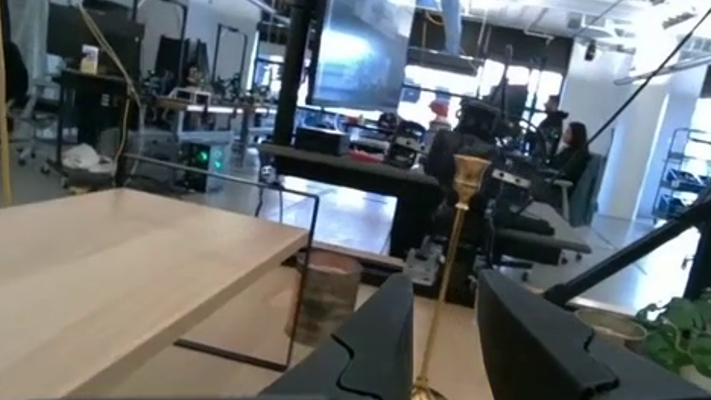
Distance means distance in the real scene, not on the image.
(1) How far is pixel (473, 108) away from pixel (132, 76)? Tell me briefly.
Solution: Straight-line distance, pixel (473, 108) to pixel (132, 76): 439.4 cm.
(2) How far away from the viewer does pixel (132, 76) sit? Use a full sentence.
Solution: In this image, the depth of pixel (132, 76) is roughly 438.9 cm.
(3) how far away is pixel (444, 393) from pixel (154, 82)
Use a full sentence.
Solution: A string stretched from pixel (154, 82) to pixel (444, 393) would measure 477.8 cm.
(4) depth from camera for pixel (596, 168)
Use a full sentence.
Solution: Pixel (596, 168) lies at roughly 474.9 cm from the camera.
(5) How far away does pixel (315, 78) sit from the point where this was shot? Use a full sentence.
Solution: From the viewpoint of this photo, pixel (315, 78) is 108.0 cm away.
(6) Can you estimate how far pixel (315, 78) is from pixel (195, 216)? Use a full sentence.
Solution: As the crow flies, pixel (195, 216) to pixel (315, 78) is 69.5 cm.
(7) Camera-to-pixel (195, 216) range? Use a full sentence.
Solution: The photo places pixel (195, 216) at a depth of 44.5 cm.
